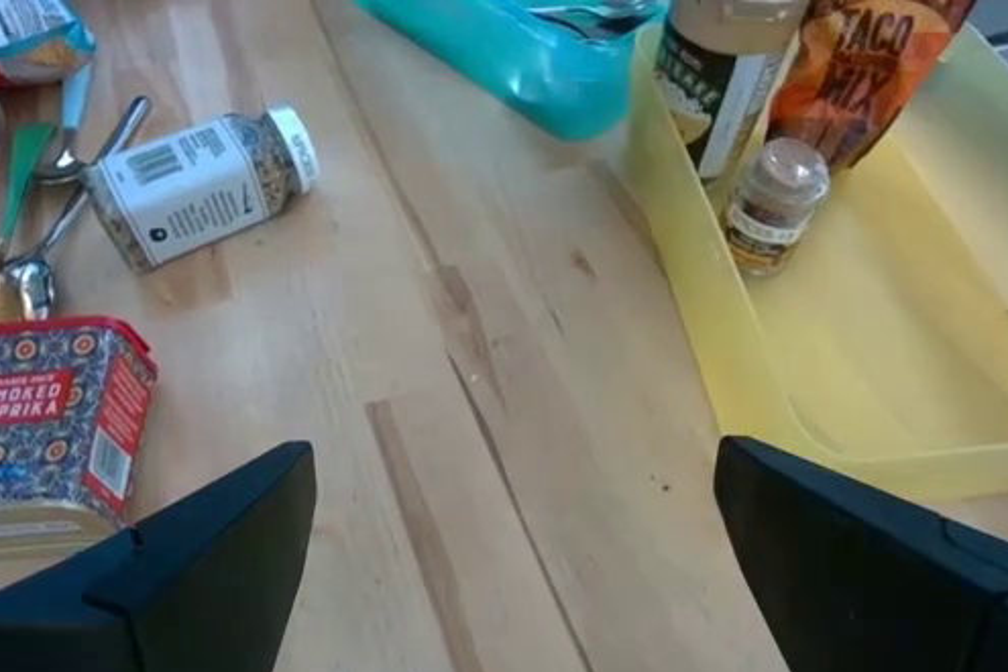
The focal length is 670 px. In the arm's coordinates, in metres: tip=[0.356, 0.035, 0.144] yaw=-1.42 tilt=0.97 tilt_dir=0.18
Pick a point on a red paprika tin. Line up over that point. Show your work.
Red paprika tin: at (23, 426)
Going straight down, the gripper lands at: (520, 664)
Error right in the image ≈ -0.175 m
Error up in the image ≈ 0.070 m
Image right, in the arm's axes = (cos(yaw), sin(yaw)) = (cos(-1.42), sin(-1.42)) = (0.150, -0.989)
Image up, in the arm's axes = (-sin(yaw), cos(yaw)) = (0.989, 0.150)
Move = error right × image right + error up × image up = -0.175 × (0.150, -0.989) + 0.070 × (0.989, 0.150) = (0.043, 0.184) m
Target = tip + move = (0.356, 0.035) + (0.043, 0.184) = (0.399, 0.219) m
Distance to move = √(0.043² + 0.184²) = 0.189 m
Lined up before the move (within 0.02 m)? 0.189 ≥ 0.02, so no
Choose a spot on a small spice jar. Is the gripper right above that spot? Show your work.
Small spice jar: at (776, 200)
Going straight down, the gripper lands at: (520, 664)
Error right in the image ≈ 0.123 m
Error up in the image ≈ 0.183 m
Image right, in the arm's axes = (cos(yaw), sin(yaw)) = (cos(-1.42), sin(-1.42)) = (0.150, -0.989)
Image up, in the arm's axes = (-sin(yaw), cos(yaw)) = (0.989, 0.150)
Move = error right × image right + error up × image up = 0.123 × (0.150, -0.989) + 0.183 × (0.989, 0.150) = (0.199, -0.094) m
Target = tip + move = (0.356, 0.035) + (0.199, -0.094) = (0.555, -0.059) m
Distance to move = √(0.199² + (-0.094)²) = 0.220 m
Lined up (within 0.02 m)? 0.220 ≥ 0.02, so no
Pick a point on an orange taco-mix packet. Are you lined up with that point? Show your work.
Orange taco-mix packet: at (864, 60)
Going straight down, the gripper lands at: (520, 664)
Error right in the image ≈ 0.188 m
Error up in the image ≈ 0.274 m
Image right, in the arm's axes = (cos(yaw), sin(yaw)) = (cos(-1.42), sin(-1.42)) = (0.150, -0.989)
Image up, in the arm's axes = (-sin(yaw), cos(yaw)) = (0.989, 0.150)
Move = error right × image right + error up × image up = 0.188 × (0.150, -0.989) + 0.274 × (0.989, 0.150) = (0.299, -0.145) m
Target = tip + move = (0.356, 0.035) + (0.299, -0.145) = (0.655, -0.110) m
Distance to move = √(0.299² + (-0.145)²) = 0.332 m
Lined up (within 0.02 m)? 0.332 ≥ 0.02, so no
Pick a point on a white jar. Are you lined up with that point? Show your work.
White jar: at (196, 174)
Going straight down, the gripper lands at: (520, 664)
Error right in the image ≈ -0.146 m
Error up in the image ≈ 0.207 m
Image right, in the arm's axes = (cos(yaw), sin(yaw)) = (cos(-1.42), sin(-1.42)) = (0.150, -0.989)
Image up, in the arm's axes = (-sin(yaw), cos(yaw)) = (0.989, 0.150)
Move = error right × image right + error up × image up = -0.146 × (0.150, -0.989) + 0.207 × (0.989, 0.150) = (0.183, 0.175) m
Target = tip + move = (0.356, 0.035) + (0.183, 0.175) = (0.539, 0.210) m
Distance to move = √(0.183² + 0.175²) = 0.253 m
Lined up (within 0.02 m)? 0.253 ≥ 0.02, so no
